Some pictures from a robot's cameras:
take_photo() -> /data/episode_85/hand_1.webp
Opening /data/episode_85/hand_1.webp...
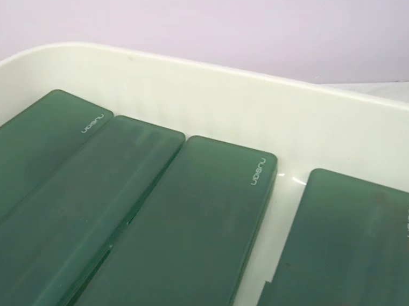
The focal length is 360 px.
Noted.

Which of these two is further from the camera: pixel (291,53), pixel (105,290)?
Pixel (291,53).
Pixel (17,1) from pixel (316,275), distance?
~0.383 m.
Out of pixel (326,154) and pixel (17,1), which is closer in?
Pixel (326,154).
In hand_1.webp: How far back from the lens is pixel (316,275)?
~0.192 m.
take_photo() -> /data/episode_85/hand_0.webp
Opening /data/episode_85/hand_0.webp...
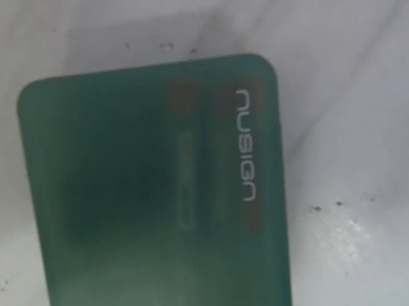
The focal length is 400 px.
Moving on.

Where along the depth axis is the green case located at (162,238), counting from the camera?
~0.109 m.
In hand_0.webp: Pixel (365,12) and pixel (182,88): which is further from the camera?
Pixel (365,12).
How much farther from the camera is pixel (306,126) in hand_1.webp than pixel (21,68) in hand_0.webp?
0.129 m.
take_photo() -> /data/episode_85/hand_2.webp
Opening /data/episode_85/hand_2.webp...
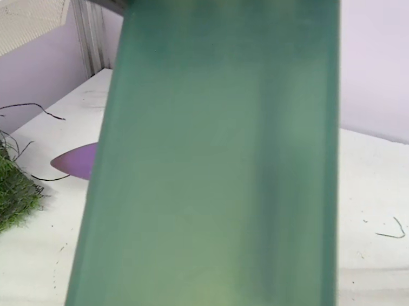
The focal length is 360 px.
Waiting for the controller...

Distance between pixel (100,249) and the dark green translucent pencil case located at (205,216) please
~0.030 m.
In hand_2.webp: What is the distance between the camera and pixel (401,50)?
~0.445 m.
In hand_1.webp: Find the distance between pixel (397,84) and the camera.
~0.391 m.
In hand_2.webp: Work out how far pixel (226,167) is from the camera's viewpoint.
~0.100 m.
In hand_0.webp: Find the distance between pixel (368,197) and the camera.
~0.134 m.
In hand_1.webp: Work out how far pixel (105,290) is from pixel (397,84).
~0.350 m.
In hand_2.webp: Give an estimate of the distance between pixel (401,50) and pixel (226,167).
~0.417 m.
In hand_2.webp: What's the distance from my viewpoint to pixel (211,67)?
~0.111 m.
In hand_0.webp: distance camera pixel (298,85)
~0.128 m.
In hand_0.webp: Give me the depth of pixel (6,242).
~0.137 m.
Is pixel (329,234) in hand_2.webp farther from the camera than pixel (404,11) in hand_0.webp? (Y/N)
N.
